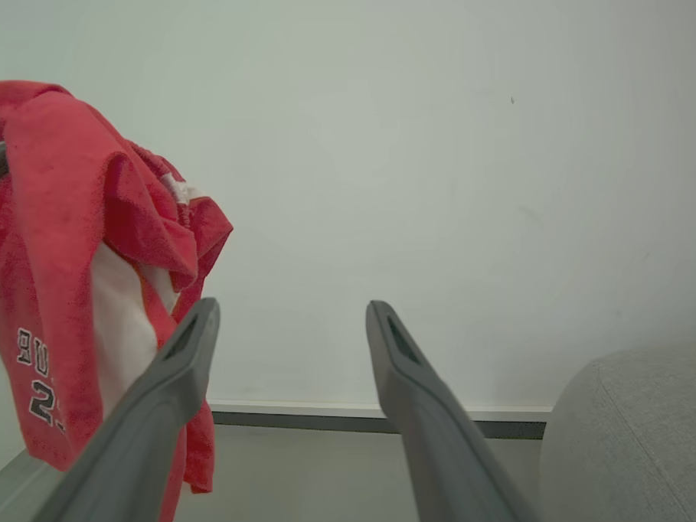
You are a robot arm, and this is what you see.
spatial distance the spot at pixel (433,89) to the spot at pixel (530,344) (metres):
0.438
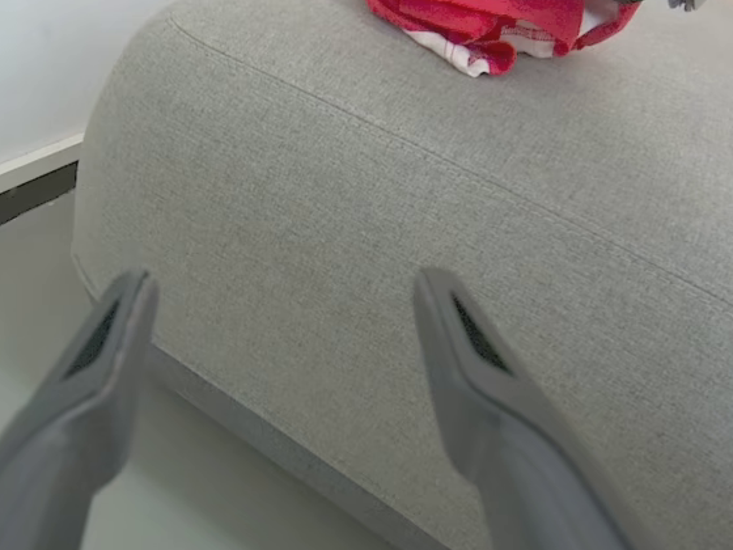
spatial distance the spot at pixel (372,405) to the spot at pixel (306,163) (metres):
0.149
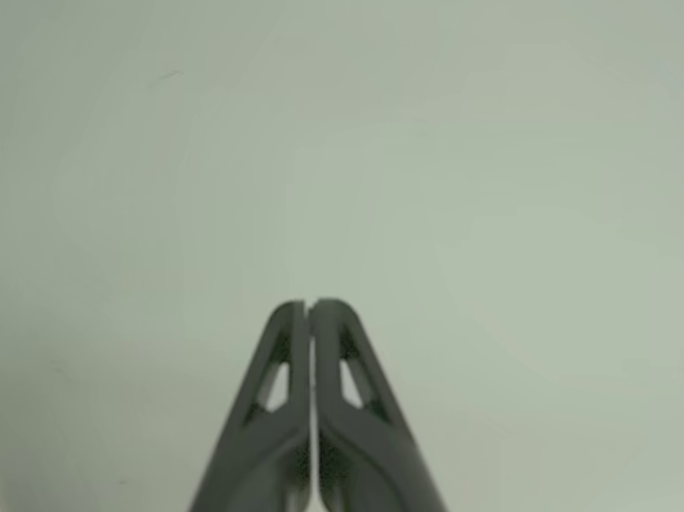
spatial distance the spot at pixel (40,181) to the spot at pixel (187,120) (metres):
0.165
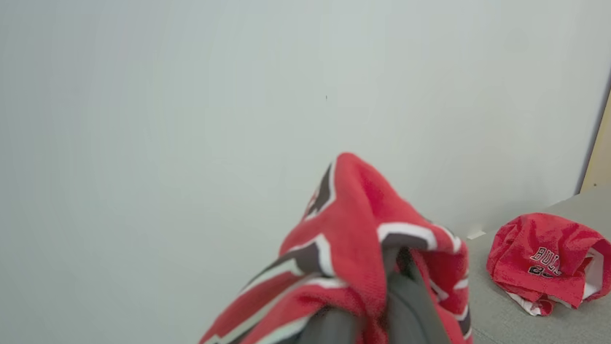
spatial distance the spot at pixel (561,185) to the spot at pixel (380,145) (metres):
1.028
